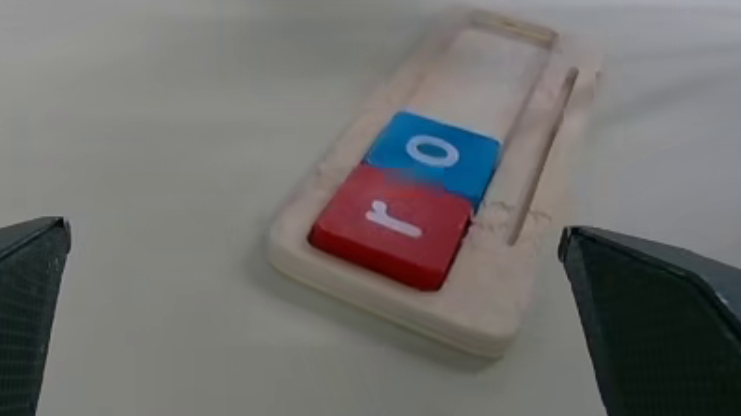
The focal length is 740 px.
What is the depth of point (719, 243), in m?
0.185
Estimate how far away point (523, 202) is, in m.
0.183
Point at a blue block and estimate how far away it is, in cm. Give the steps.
Location: (424, 150)
Opposite edges: (383, 132), (491, 176)
Apparent span = √((491 − 383)² + (176 − 132)²) = 117 px
True span ≈ 2.9 cm
Distance from the camera = focal length × true span / apparent span = 740 × 2.9 / 117 = 18.3 cm
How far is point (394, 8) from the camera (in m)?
0.283
